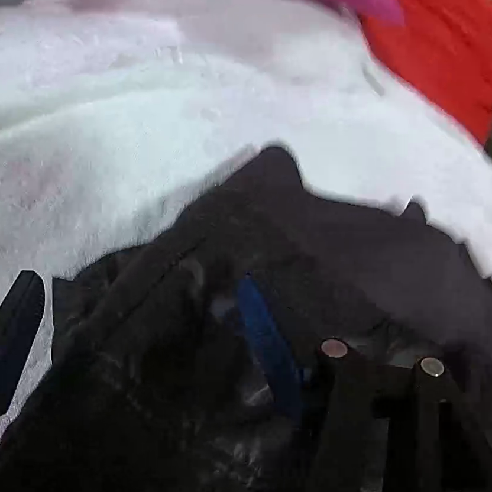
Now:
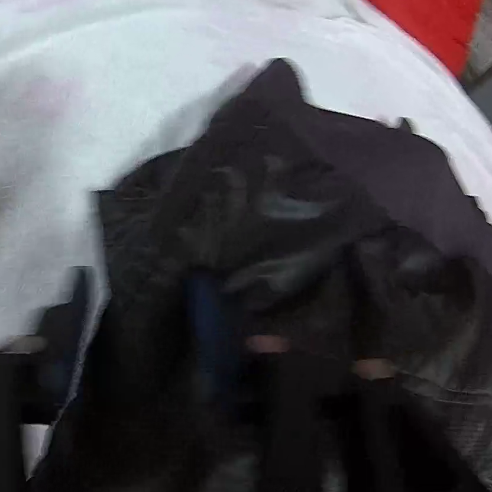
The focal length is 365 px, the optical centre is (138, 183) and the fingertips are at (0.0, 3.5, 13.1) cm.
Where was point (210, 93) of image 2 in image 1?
[195, 180]
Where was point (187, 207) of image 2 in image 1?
[136, 303]
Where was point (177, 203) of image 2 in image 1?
[126, 298]
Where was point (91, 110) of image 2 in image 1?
[69, 195]
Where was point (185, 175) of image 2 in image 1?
[141, 274]
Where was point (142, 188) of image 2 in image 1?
[100, 279]
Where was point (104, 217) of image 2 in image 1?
[56, 306]
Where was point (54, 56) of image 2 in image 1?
[41, 137]
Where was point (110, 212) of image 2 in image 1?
[66, 300]
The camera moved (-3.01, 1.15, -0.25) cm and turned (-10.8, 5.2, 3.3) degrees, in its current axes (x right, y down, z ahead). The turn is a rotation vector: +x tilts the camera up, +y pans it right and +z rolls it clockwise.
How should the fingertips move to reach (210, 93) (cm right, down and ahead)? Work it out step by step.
In image 1: (195, 180)
Lens distortion: small
Corrected for the turn = (195, 180) rotated by (10.8, -5.2, -3.3) degrees = (160, 108)
Shift in x = 160 - 210 = -50 px
Pixels from centre = 160 - 138 = 22 px
Depth = (focal length * move right - pixels from centre * move ahead) / shift = (365 * (-3.01) - 22 * (-0.25)) / (-50) = (-1098.65 - (-5.5)) / (-50) = -1093.15 / (-50) = 21.9 cm
Right of the camera: about 4.5 cm
Down from the camera: about -5.6 cm
From the fingertips = (right, down, depth) - fingertips = (4.5, -5.6, 21.9) - (0.0, 3.5, 13.1) = (4.5, -9.1, 8.8) cm
Between the fingers? no
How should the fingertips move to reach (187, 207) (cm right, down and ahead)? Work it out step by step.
In image 1: (136, 303)
Lens distortion: small
Corrected for the turn = (136, 303) rotated by (10.8, -5.2, -3.3) degrees = (108, 232)
Shift in x = 108 - 187 = -79 px
Pixels from centre = 108 - 138 = -30 px
Depth = (focal length * move right - pixels from centre * move ahead) / shift = (365 * (-3.01) - (-30) * (-0.25)) / (-79) = (-1098.65 - 7.5) / (-79) = -1106.15 / (-79) = 14.0 cm
Right of the camera = (x - centre x) * depth / focal length = (187 - 138) * 14.0 / 365 = 1.9 cm
Down from the camera = (y - centre y) * depth / focal length = (207 - 183) * 14.0 / 365 = 0.9 cm
From the fingertips = (right, down, depth) - fingertips = (1.9, 0.9, 14.0) - (0.0, 3.5, 13.1) = (1.9, -2.6, 0.9) cm
Between the fingers? no
